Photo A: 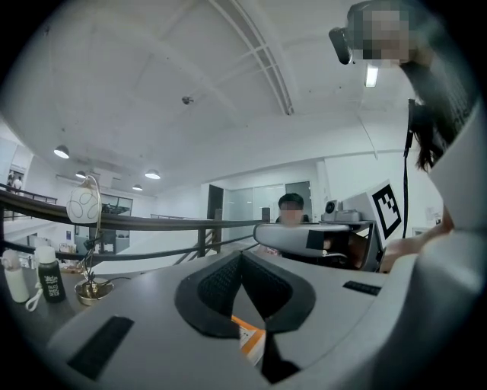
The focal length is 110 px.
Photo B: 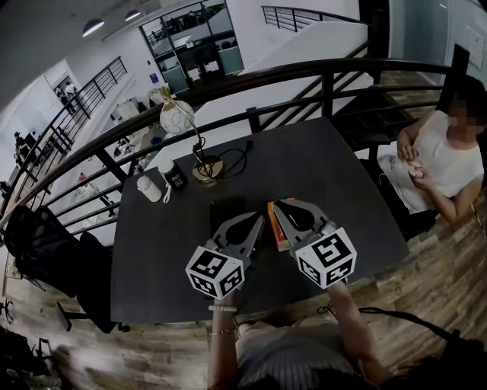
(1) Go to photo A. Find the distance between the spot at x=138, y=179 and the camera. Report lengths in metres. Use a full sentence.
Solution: In camera coordinates, the spot at x=138, y=179 has a depth of 4.34 meters.
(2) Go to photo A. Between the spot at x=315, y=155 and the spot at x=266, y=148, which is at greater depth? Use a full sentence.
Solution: Measured from the camera, the farther of the spot at x=315, y=155 and the spot at x=266, y=148 is the spot at x=266, y=148.
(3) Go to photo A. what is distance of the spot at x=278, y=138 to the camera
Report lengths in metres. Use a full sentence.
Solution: The camera is separated from the spot at x=278, y=138 by 2.35 meters.
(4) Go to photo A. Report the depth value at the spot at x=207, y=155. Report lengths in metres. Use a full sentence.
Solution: Measured from the camera, the spot at x=207, y=155 is 3.31 meters away.
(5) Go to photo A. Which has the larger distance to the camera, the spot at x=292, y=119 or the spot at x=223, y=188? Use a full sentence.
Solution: Depth comparison of the spot at x=292, y=119 and the spot at x=223, y=188: the farther is the spot at x=223, y=188.
